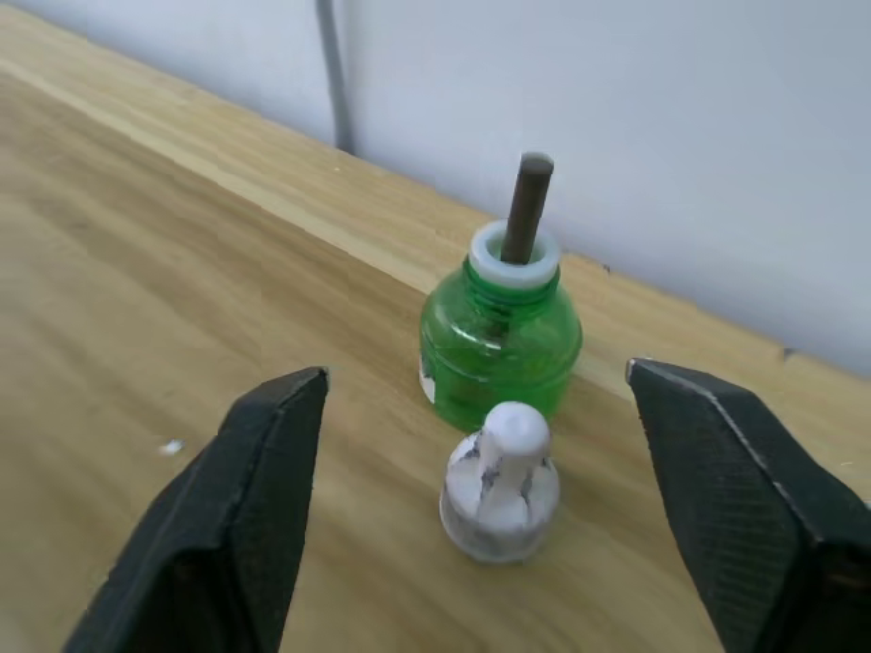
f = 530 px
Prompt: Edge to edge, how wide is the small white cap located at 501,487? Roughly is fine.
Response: 0.03 m

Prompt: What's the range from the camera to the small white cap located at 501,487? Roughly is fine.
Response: 0.11 m

